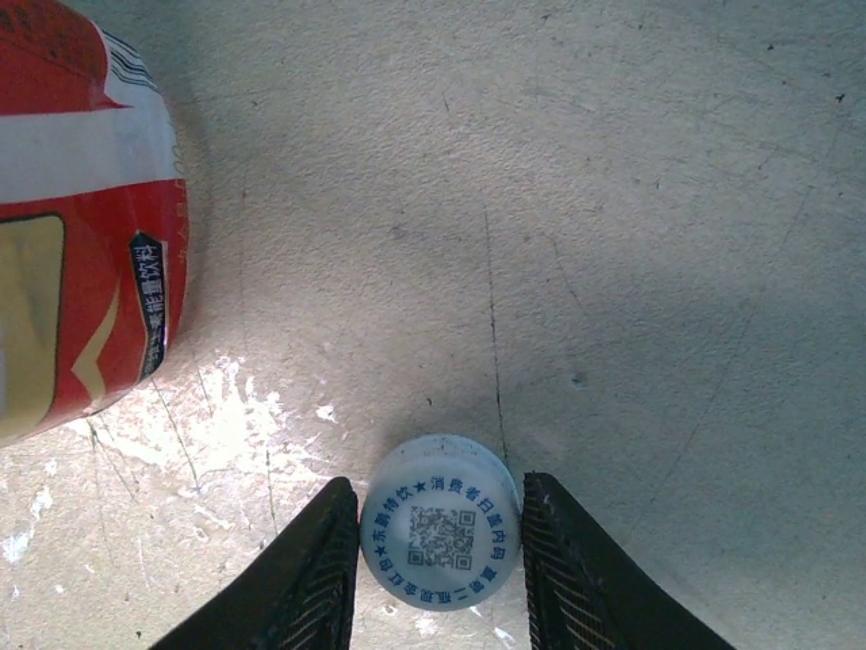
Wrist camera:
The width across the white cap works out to 2.8 cm.
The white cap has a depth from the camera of 9.2 cm.
